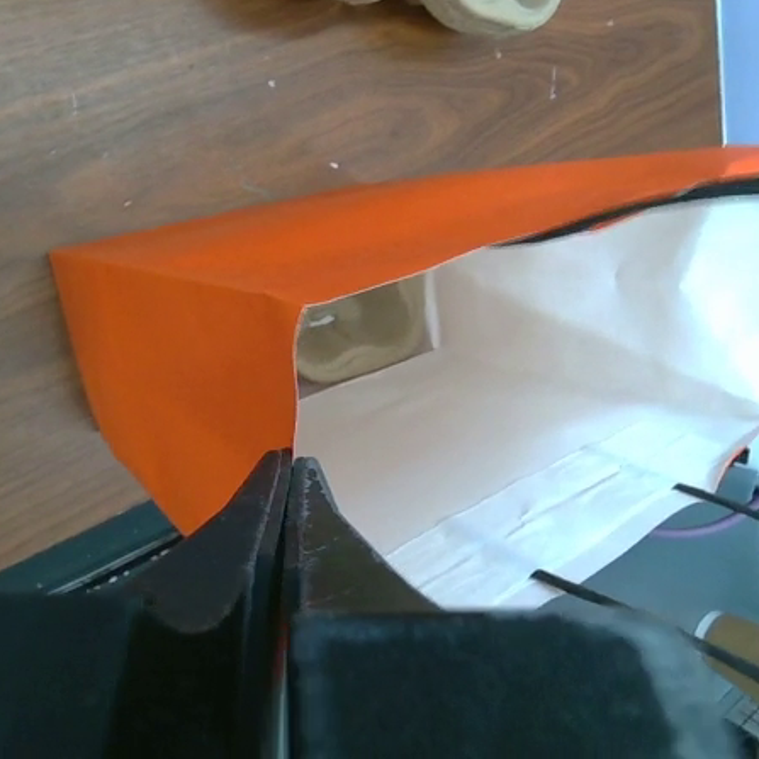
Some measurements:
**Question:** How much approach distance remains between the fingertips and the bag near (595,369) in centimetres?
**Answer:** 12.7cm

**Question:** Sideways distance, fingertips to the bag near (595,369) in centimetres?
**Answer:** 13.8cm right

